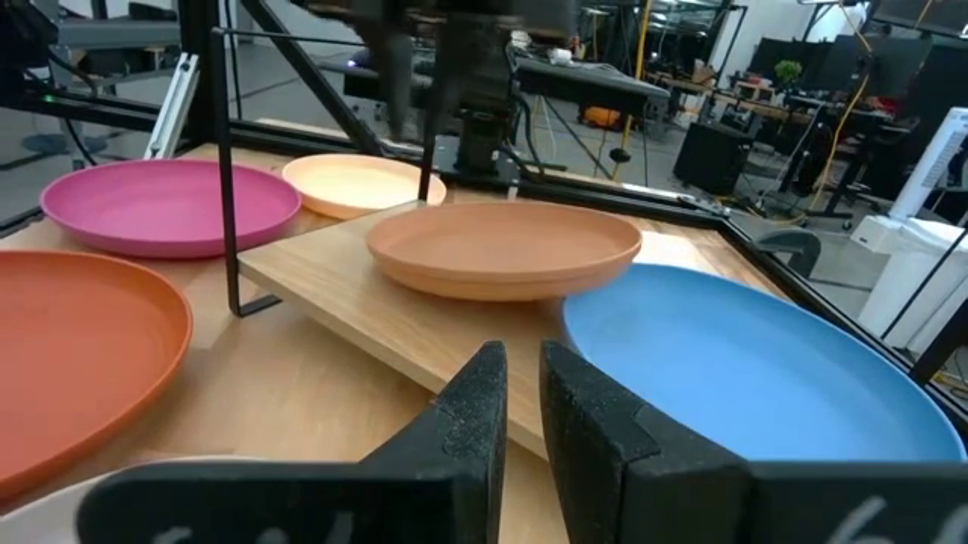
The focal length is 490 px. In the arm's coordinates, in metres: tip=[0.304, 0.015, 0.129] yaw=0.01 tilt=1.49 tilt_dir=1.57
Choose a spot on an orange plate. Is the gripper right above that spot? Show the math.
Orange plate: at (96, 316)
Where the gripper would land: below the image
Error right in the image ≈ -0.223 m
Error up in the image ≈ 0.164 m
Image right, in the arm's axes = (cos(yaw), sin(yaw)) = (cos(0.01), sin(0.01)) = (1.000, 0.010)
Image up, in the arm's axes = (-sin(yaw), cos(yaw)) = (-0.010, 1.000)
Move = error right * image right + error up * image up = -0.223 * (1.000, 0.010) + 0.164 * (-0.010, 1.000) = (-0.225, 0.162) m
Goal = tip + move = (0.304, 0.015) + (-0.225, 0.162) = (0.079, 0.177) m
Distance to move = sqrt((-0.225)^2 + 0.162^2) = 0.277 m
Lined up (within 0.02 m)? 0.277 >= 0.02, so no
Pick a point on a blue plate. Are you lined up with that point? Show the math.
Blue plate: at (764, 378)
Where the gripper would land: below the image
Error right in the image ≈ 0.194 m
Error up in the image ≈ 0.164 m
Image right, in the arm's axes = (cos(yaw), sin(yaw)) = (cos(0.01), sin(0.01)) = (1.000, 0.010)
Image up, in the arm's axes = (-sin(yaw), cos(yaw)) = (-0.010, 1.000)
Move = error right * image right + error up * image up = 0.194 * (1.000, 0.010) + 0.164 * (-0.010, 1.000) = (0.192, 0.166) m
Goal = tip + move = (0.304, 0.015) + (0.192, 0.166) = (0.496, 0.181) m
Distance to move = sqrt(0.192^2 + 0.166^2) = 0.254 m
Lined up (within 0.02 m)? 0.254 >= 0.02, so no
